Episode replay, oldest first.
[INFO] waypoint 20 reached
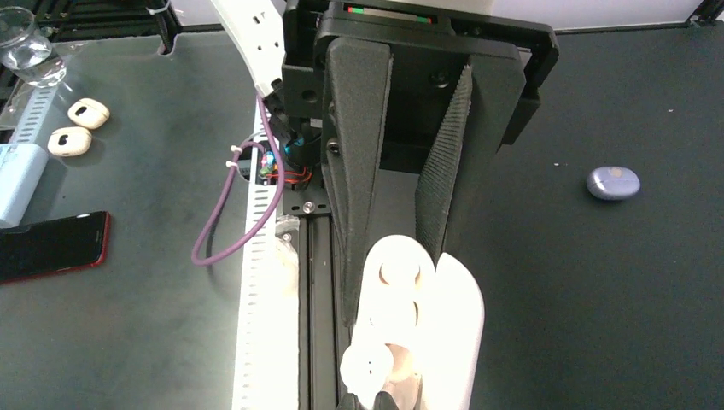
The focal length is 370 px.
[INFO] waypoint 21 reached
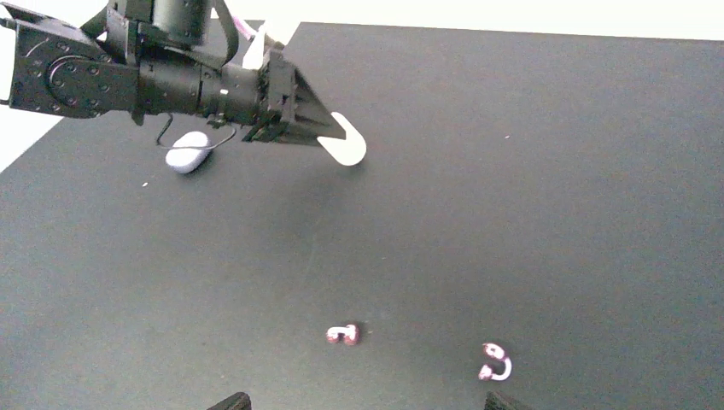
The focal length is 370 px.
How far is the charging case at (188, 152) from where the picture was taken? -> 18.7 inches
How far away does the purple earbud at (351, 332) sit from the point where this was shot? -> 12.5 inches
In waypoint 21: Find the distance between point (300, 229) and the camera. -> 15.9 inches
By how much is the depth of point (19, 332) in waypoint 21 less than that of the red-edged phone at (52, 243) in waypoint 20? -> 3.2 inches
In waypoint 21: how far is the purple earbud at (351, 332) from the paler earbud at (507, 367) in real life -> 5.0 inches
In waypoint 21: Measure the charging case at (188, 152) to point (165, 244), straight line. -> 4.9 inches
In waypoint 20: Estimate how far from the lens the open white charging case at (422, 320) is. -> 4.8 inches
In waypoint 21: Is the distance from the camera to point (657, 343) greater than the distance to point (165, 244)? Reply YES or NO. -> NO
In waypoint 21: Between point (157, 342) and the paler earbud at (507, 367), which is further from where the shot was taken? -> point (157, 342)
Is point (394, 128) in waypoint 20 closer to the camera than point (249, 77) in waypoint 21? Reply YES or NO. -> YES
